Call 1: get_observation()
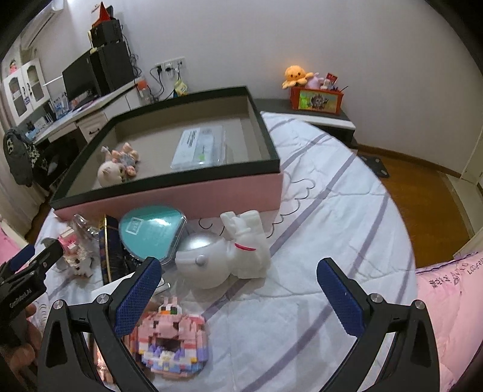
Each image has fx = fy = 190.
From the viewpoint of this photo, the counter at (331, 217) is 6.5 inches away.
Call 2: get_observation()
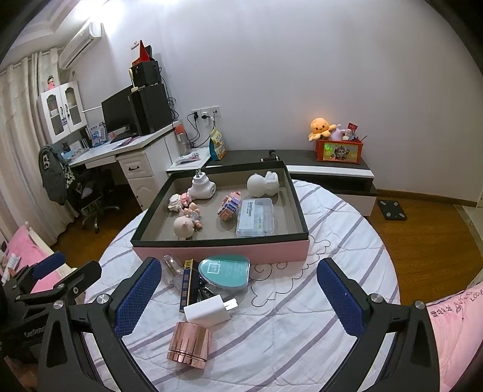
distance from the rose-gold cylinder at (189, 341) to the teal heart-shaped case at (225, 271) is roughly 4.1 inches
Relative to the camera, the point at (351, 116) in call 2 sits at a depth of 42.6 inches.
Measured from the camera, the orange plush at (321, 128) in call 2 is 41.9 inches away.
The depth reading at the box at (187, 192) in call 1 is 6.1 inches.
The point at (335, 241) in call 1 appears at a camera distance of 5.9 inches.
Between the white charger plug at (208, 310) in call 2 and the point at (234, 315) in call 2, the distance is 1.7 inches.
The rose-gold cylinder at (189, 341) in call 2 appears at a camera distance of 6.2 inches.
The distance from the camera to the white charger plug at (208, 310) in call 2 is 7.5 inches.
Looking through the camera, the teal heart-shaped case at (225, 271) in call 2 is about 9.4 inches away.
